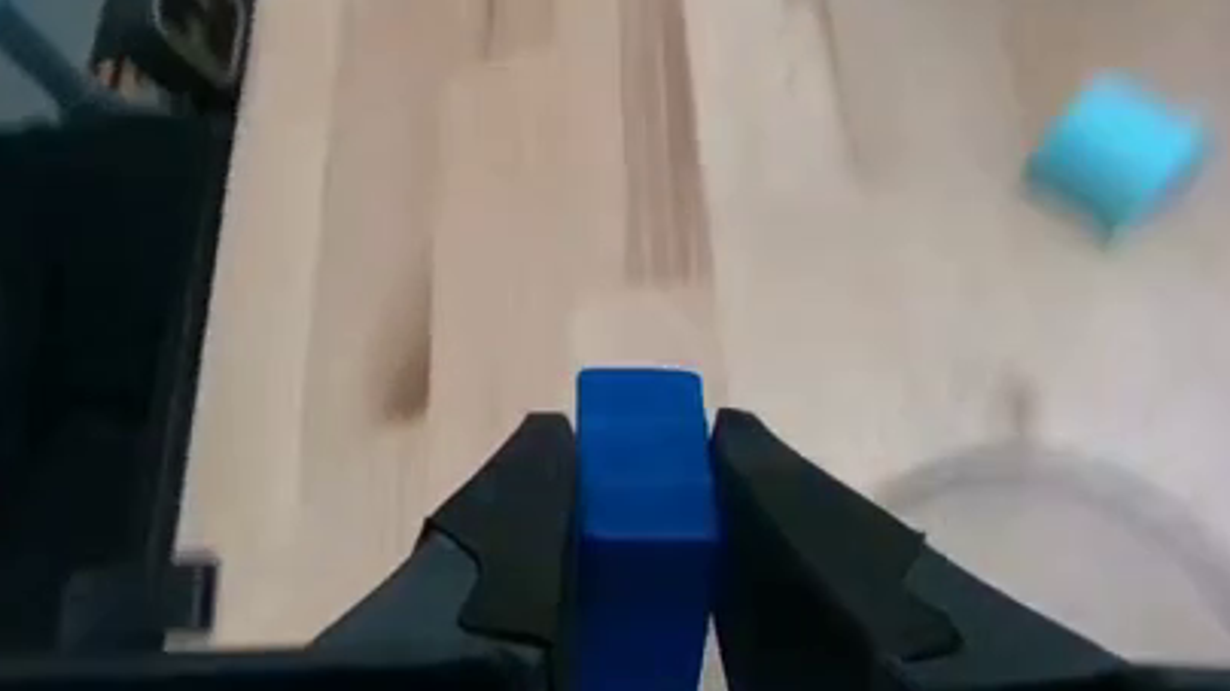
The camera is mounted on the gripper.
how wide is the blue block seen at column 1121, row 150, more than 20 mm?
Yes
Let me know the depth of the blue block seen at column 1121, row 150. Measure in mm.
251 mm
